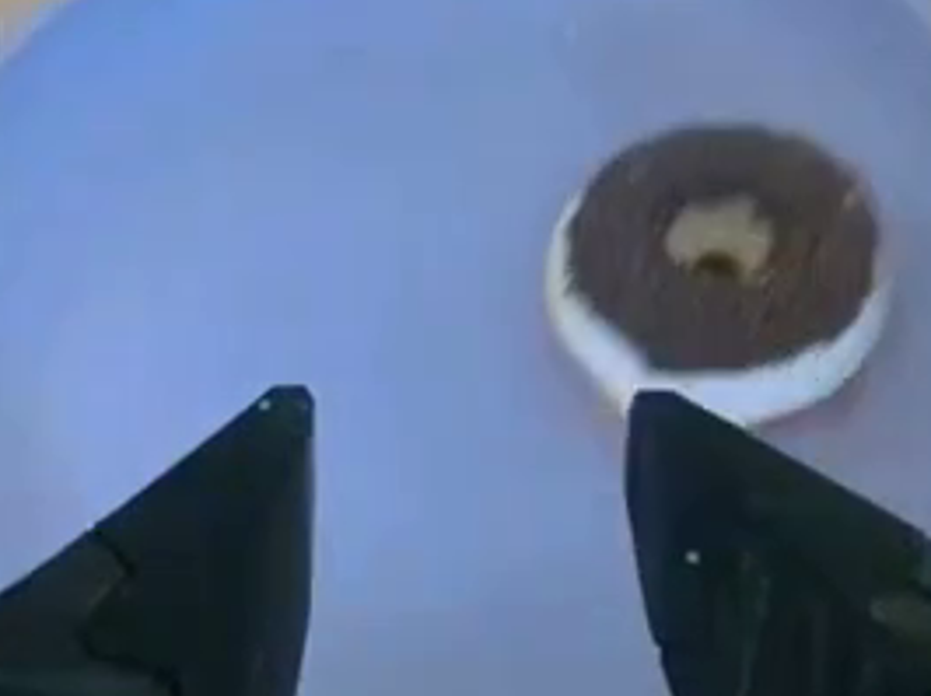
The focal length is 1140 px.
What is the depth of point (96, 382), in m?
0.213
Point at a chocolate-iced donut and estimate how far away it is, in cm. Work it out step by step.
Pixel: (712, 260)
Opposite edges: (547, 274), (883, 274)
Size in pixels = 883 - 547 = 336 px
Actual size ≈ 5.0 cm
Distance = focal length × actual size / size in pixels = 1140 × 5.0 / 336 = 17.0 cm
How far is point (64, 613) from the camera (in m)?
0.065
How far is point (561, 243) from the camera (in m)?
0.186
